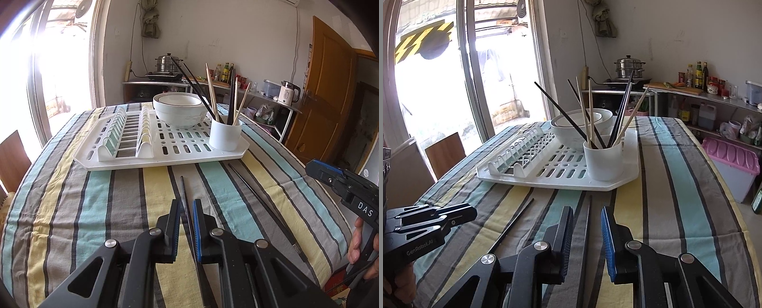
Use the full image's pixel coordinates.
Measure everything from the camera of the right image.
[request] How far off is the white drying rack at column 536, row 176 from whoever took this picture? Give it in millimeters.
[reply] about 355 millimeters
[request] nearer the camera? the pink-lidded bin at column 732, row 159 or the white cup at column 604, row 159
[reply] the white cup
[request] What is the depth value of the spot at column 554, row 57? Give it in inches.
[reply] about 53.6 inches
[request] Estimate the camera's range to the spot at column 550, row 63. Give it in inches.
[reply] about 53.9 inches
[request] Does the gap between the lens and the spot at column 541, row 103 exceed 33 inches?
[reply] yes
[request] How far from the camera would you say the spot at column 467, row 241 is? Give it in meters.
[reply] about 0.226 meters
